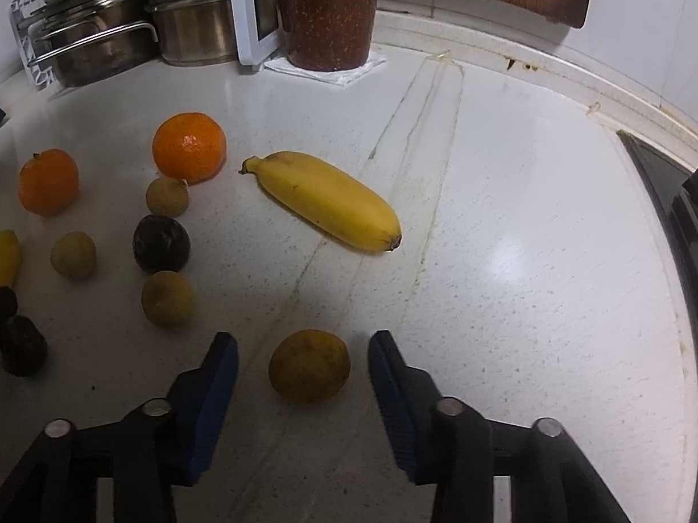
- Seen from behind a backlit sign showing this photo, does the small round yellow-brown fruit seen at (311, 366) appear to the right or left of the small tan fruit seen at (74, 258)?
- Left
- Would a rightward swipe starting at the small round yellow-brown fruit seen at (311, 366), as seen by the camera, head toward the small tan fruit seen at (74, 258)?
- No
